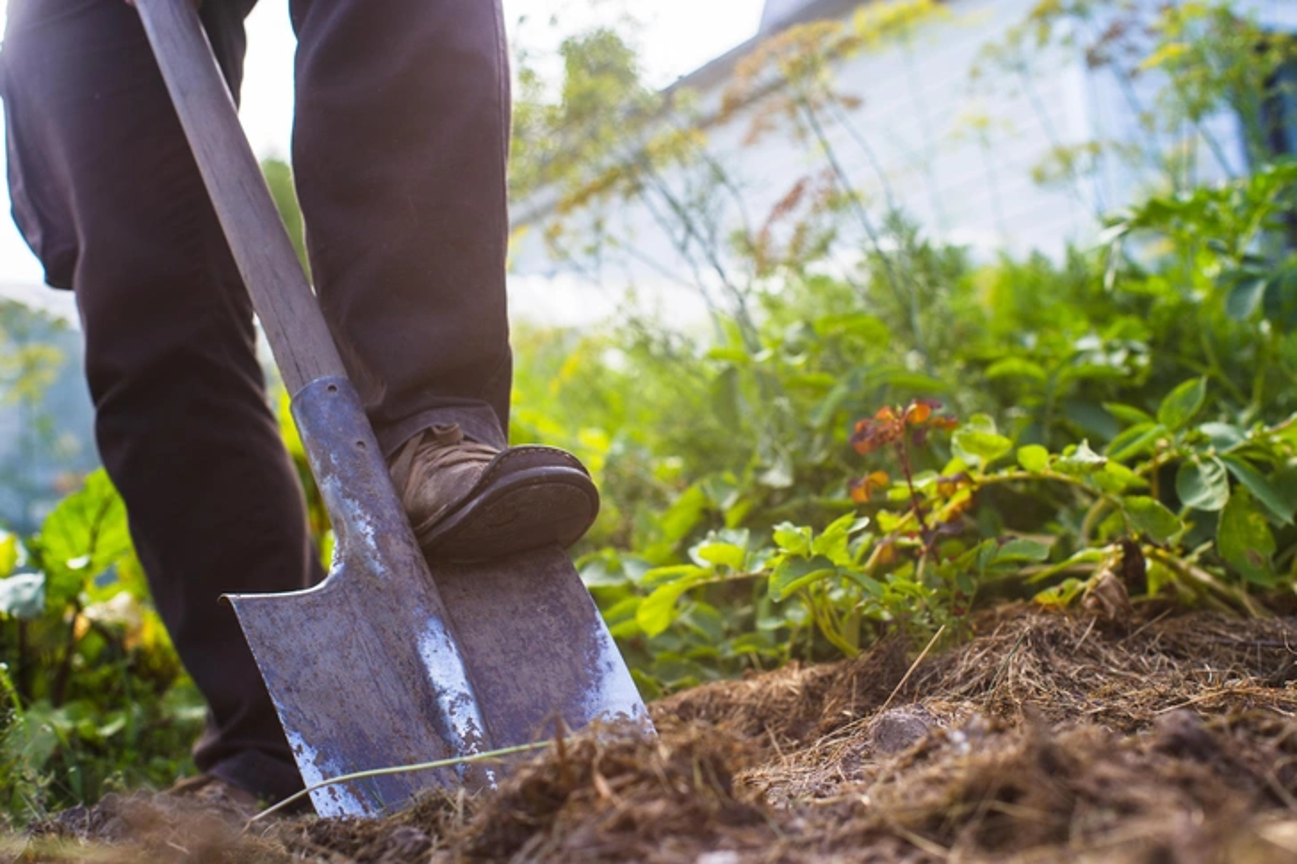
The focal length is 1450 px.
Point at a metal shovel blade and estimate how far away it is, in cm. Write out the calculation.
Position in the image: (419, 640)
Endpoints: (294, 415), (544, 736)
Span in the image = sqrt((544 - 294)^2 + (736 - 415)^2) = 407 px
True span: about 24.3 cm
Depth = focal length * true span / span in the image = 1450 * 24.3 / 407 = 86.6 cm
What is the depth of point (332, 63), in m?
0.949
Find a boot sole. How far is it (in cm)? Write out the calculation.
Position in the image: (515, 515)
Endpoints: (421, 546), (597, 490)
Span in the image = sqrt((597 - 421)^2 + (546 - 490)^2) = 185 px
True span: about 11.4 cm
Depth = focal length * true span / span in the image = 1450 * 11.4 / 185 = 89.4 cm
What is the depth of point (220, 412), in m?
1.078
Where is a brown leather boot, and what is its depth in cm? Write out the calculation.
Position in the image: (490, 496)
Endpoints: (392, 481), (597, 510)
Span in the image = sqrt((597 - 392)^2 + (510 - 481)^2) = 207 px
True span: about 12.8 cm
Depth = focal length * true span / span in the image = 1450 * 12.8 / 207 = 89.7 cm
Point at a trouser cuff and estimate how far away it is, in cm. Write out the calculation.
Position in the image: (432, 417)
Endpoints: (375, 433), (499, 423)
Span in the image = sqrt((499 - 375)^2 + (433 - 423)^2) = 124 px
True span: about 8.2 cm
Depth = focal length * true span / span in the image = 1450 * 8.2 / 124 = 95.9 cm
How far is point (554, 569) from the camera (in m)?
0.944
